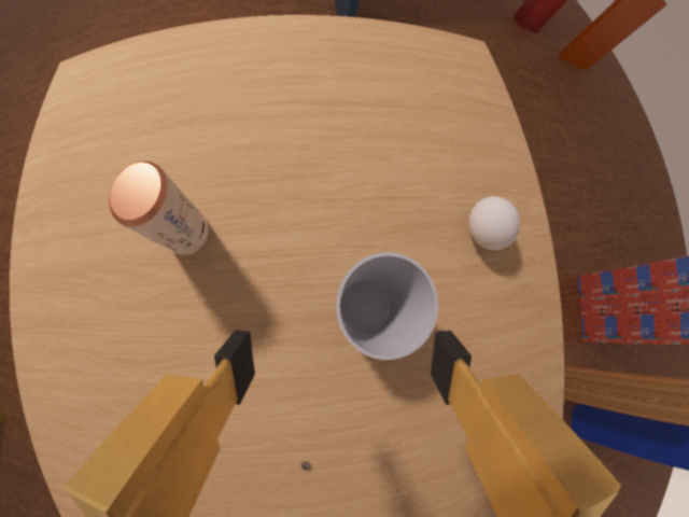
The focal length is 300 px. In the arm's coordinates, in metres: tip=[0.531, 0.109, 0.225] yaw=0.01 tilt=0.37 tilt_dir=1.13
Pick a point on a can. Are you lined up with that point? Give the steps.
Can: pixel (157, 208)
Spot straight below the gripper: (314, 328)
Gap right in the image: about -0.126 m
Gap up in the image: about 0.089 m
Image right, in the arm's axes = (cos(yaw), sin(yaw)) = (cos(0.01), sin(0.01)) = (1.000, 0.010)
Image up, in the arm's axes = (-sin(yaw), cos(yaw)) = (-0.010, 1.000)
Move = gap right * image right + gap up * image up = -0.126 * (1.000, 0.010) + 0.089 * (-0.010, 1.000) = (-0.127, 0.088) m
New position = tip + move = (0.531, 0.109) + (-0.127, 0.088) = (0.404, 0.197) m
Distance to move = sqrt((-0.127)^2 + 0.088^2) = 0.155 m
Lined up (within 0.02 m)? 0.155 >= 0.02, so no
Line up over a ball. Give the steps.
Ball: pixel (494, 223)
Spot straight below the gripper: (314, 328)
Gap right in the image: about 0.196 m
Gap up in the image: about 0.114 m
Image right, in the arm's axes = (cos(yaw), sin(yaw)) = (cos(0.01), sin(0.01)) = (1.000, 0.010)
Image up, in the arm's axes = (-sin(yaw), cos(yaw)) = (-0.010, 1.000)
Move = gap right * image right + gap up * image up = 0.196 * (1.000, 0.010) + 0.114 * (-0.010, 1.000) = (0.195, 0.116) m
New position = tip + move = (0.531, 0.109) + (0.195, 0.116) = (0.726, 0.225) m
Distance to move = sqrt(0.195^2 + 0.116^2) = 0.227 m
Lined up before the move (within 0.02 m)? 0.227 >= 0.02, so no
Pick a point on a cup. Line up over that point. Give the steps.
Cup: pixel (387, 306)
Spot straight below the gripper: (314, 328)
Gap right in the image: about 0.081 m
Gap up in the image: about 0.024 m
Image right, in the arm's axes = (cos(yaw), sin(yaw)) = (cos(0.01), sin(0.01)) = (1.000, 0.010)
Image up, in the arm's axes = (-sin(yaw), cos(yaw)) = (-0.010, 1.000)
Move = gap right * image right + gap up * image up = 0.081 * (1.000, 0.010) + 0.024 * (-0.010, 1.000) = (0.081, 0.025) m
New position = tip + move = (0.531, 0.109) + (0.081, 0.025) = (0.612, 0.134) m
Distance to move = sqrt(0.081^2 + 0.025^2) = 0.085 m
Lined up before the move (within 0.02 m)? 0.085 >= 0.02, so no
